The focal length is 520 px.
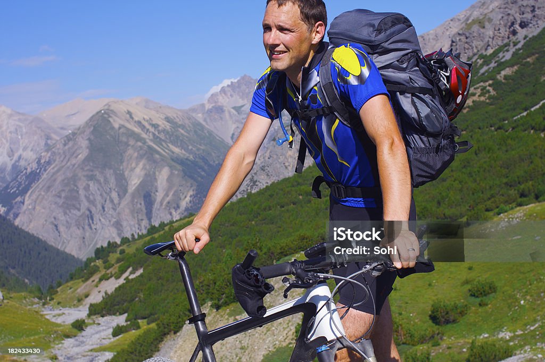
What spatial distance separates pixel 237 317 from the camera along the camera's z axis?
1578 cm

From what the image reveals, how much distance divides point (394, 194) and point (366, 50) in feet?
4.09

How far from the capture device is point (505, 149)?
155ft

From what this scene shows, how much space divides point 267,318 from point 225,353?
11323 millimetres

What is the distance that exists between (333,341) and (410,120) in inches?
60.1

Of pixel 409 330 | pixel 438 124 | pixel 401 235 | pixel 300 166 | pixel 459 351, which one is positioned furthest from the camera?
pixel 409 330

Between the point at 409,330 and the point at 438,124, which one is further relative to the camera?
the point at 409,330

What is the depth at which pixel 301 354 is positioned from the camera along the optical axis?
11.1ft

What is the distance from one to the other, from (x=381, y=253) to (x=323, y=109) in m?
1.08

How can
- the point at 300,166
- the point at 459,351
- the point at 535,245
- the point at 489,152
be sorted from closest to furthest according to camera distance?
the point at 300,166
the point at 535,245
the point at 459,351
the point at 489,152

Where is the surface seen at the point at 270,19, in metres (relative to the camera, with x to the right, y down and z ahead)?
(-0.01, -1.10, 3.56)

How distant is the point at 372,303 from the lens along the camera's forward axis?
340 centimetres

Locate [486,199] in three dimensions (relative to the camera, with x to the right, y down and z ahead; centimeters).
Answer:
(1482, 125, 3625)

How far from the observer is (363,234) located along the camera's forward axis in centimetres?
363

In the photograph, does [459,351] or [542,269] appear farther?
[542,269]

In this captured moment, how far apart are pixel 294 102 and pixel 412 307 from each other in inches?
465

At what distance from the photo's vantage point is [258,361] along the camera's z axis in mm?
12109

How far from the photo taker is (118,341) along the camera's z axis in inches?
2089

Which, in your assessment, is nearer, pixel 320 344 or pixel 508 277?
pixel 320 344

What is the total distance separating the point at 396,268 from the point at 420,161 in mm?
956

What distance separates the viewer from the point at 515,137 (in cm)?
4900

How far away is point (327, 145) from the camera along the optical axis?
145 inches

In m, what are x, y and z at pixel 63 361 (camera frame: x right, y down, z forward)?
(-12.16, 10.51, 30.44)
